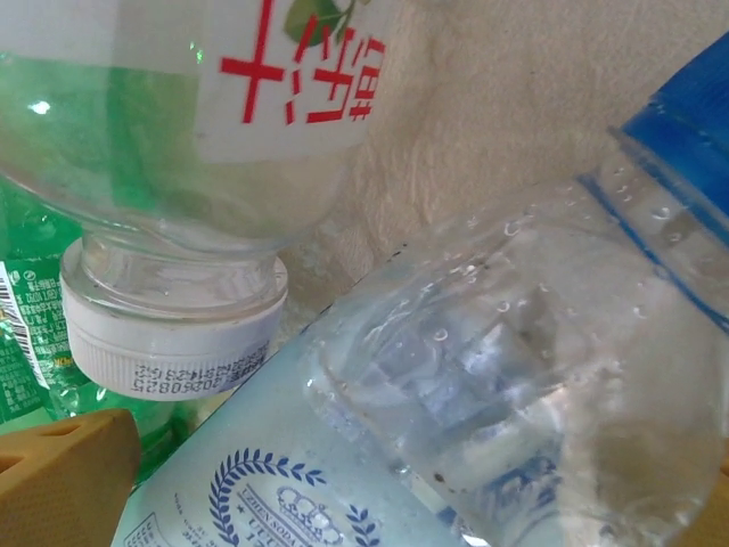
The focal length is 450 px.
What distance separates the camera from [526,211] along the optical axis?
9.2 cm

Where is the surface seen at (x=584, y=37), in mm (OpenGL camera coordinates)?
(40, 42, -80)

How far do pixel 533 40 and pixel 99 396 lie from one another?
12.3 centimetres

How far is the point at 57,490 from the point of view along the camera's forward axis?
71mm

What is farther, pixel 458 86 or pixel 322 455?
pixel 458 86

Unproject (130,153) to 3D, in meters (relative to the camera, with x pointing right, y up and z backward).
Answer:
(-0.028, 0.014, -0.053)

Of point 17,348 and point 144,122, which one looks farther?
point 17,348

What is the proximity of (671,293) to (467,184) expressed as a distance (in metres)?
0.044

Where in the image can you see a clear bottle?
(456, 399)

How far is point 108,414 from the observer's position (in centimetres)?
8.7

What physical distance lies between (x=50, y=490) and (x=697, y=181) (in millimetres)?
117

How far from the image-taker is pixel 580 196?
0.286ft

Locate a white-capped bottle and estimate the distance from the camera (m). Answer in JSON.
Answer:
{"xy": [182, 308], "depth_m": 0.073}

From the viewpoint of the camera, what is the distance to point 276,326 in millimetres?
87

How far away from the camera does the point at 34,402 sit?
13.7 centimetres

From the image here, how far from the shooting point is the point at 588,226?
88 millimetres

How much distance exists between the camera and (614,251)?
8.7 cm

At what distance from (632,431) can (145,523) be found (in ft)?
0.293

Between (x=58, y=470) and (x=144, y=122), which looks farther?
(x=58, y=470)
